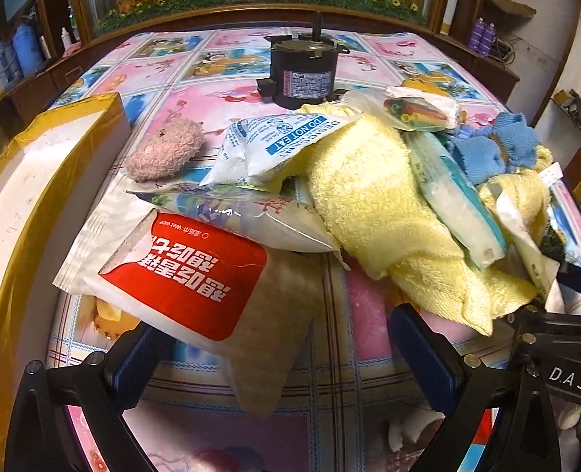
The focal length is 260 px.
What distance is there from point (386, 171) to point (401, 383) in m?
0.10

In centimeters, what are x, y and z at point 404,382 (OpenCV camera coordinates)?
(5.5, 7.0, 10.0)

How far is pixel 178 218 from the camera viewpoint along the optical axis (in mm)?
103

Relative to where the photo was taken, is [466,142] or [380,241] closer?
[380,241]

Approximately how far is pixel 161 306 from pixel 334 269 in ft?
0.28

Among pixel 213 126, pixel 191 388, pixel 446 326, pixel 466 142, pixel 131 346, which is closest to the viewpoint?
pixel 131 346

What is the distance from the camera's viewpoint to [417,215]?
0.09m

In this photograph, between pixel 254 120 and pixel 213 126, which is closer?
pixel 254 120

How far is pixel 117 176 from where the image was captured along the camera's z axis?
0.16 m

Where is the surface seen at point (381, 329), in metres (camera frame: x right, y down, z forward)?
(0.045, 0.046, 0.115)

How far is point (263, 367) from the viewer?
8.4cm

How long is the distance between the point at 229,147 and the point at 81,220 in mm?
123

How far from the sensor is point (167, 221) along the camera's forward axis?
0.334 feet

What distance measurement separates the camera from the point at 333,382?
101mm

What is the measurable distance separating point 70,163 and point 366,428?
0.22 m

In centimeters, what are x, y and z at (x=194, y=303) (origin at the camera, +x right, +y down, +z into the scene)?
(-3.2, 2.3, 8.1)

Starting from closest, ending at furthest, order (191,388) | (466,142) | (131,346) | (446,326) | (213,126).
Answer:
(131,346), (191,388), (446,326), (466,142), (213,126)

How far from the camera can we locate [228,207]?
0.328 ft

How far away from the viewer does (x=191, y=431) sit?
8.4cm

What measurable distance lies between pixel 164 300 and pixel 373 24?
4.608 feet

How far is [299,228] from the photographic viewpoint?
0.10 meters

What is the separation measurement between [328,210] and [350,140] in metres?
0.04
